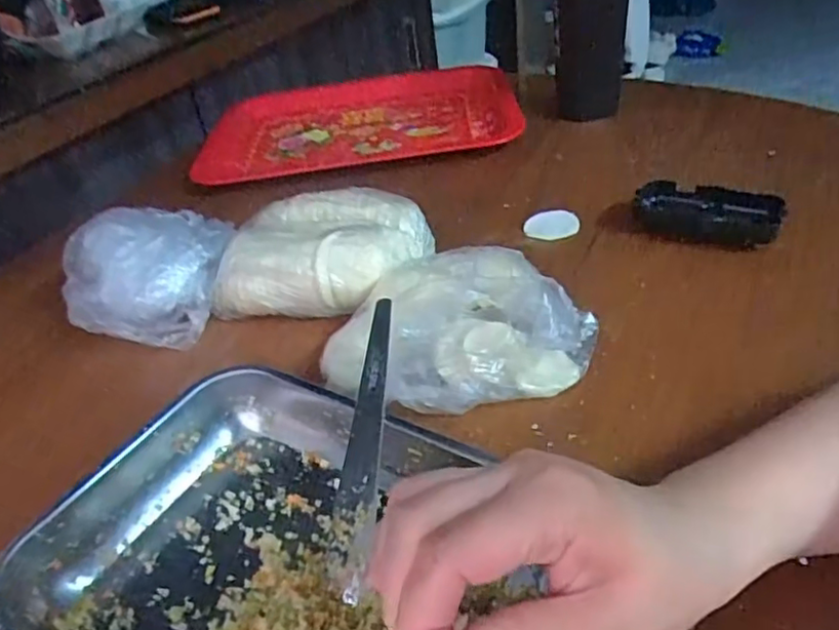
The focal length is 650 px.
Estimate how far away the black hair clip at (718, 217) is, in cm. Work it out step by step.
Opposite edges: (632, 203), (782, 223)
True size ≈ 12.4 cm
Apparent size = √((782 − 632)² + (223 − 203)²) = 151 px
Distance = focal length × true size ÷ apparent size = 650 × 12.4 ÷ 151 = 53.4 cm
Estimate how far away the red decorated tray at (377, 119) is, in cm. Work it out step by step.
Opposite edges: (193, 161), (524, 115)
True size ≈ 41.5 cm
Apparent size = √((524 − 193)² + (161 − 115)²) = 334 px
Distance = focal length × true size ÷ apparent size = 650 × 41.5 ÷ 334 = 80.8 cm
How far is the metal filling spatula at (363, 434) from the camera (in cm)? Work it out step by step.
Opposite edges: (376, 303), (351, 605)
True size ≈ 16.6 cm
Apparent size = √((376 − 351)² + (605 − 303)²) = 303 px
Distance = focal length × true size ÷ apparent size = 650 × 16.6 ÷ 303 = 35.6 cm
